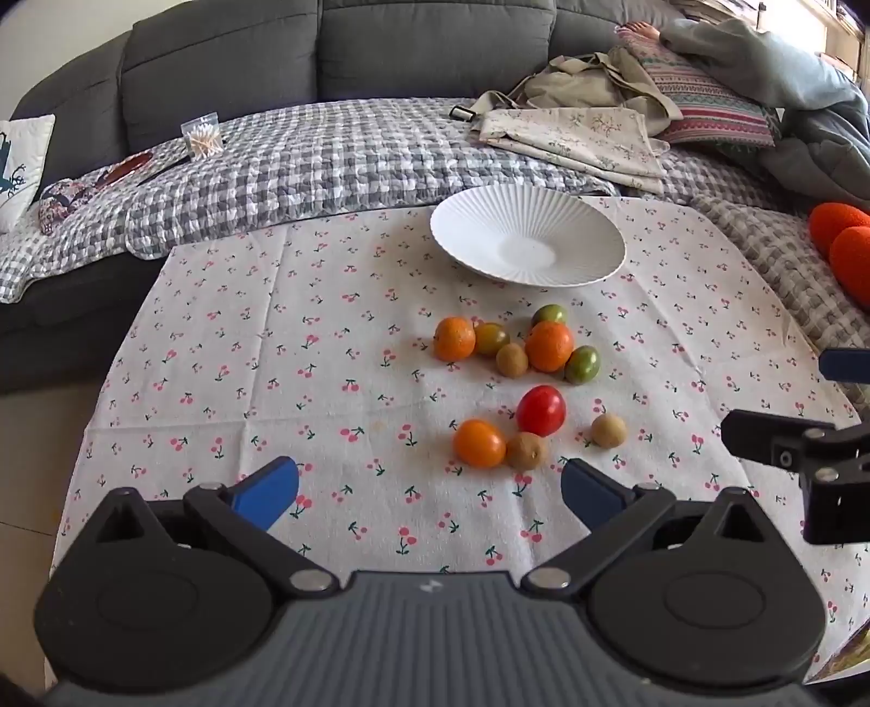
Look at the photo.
distance camera the red tomato at pixel (542, 408)
(Unit: metres) Number only.
0.272
If you stretched a string from the red tomato at pixel (542, 408) straight to the cherry-print cloth at pixel (291, 337), how long would it be, in metres? Number only.
0.234
Hey, how wide's the orange tomato at pixel (478, 442), in metres? Number only.
0.037
What's the depth to the cherry-print cloth, in metres? Number only.
0.364
